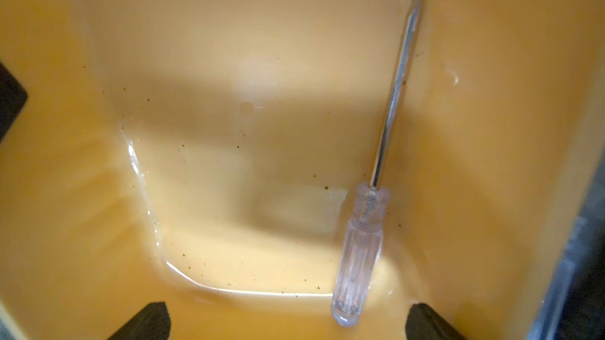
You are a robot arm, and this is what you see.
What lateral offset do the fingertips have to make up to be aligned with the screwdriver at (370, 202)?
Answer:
Right: 43 mm.
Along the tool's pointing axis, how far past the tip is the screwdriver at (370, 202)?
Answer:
45 mm.
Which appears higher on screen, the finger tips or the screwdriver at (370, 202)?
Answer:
The screwdriver at (370, 202).
